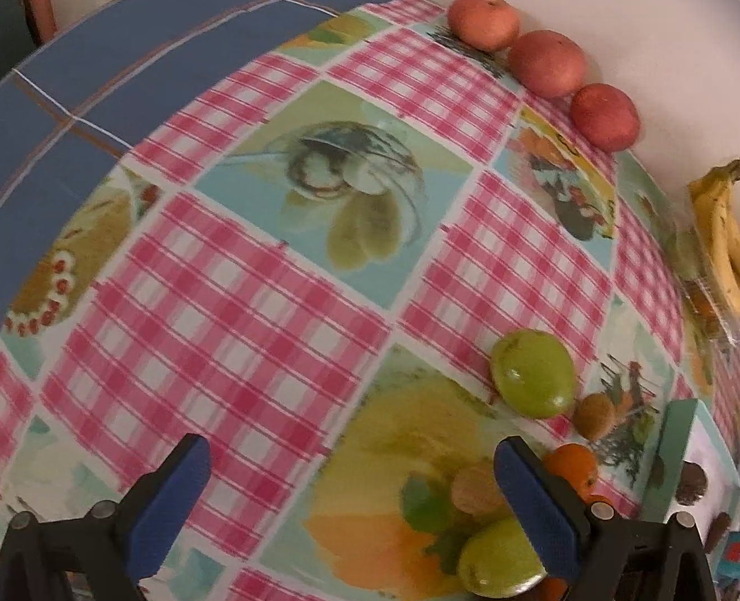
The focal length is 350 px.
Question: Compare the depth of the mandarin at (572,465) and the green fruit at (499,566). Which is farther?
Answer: The mandarin

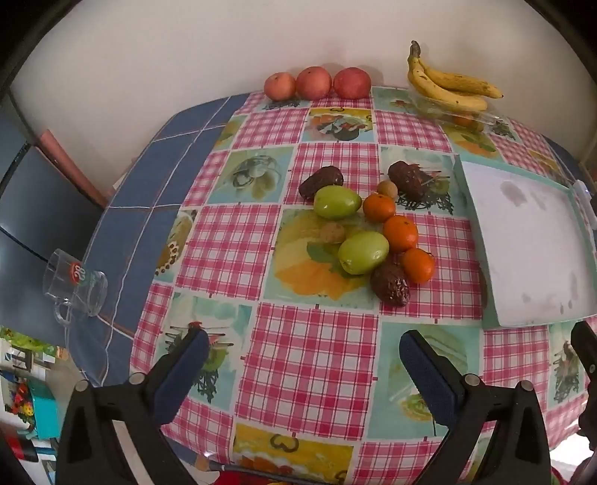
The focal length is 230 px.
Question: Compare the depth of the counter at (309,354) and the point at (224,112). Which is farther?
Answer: The point at (224,112)

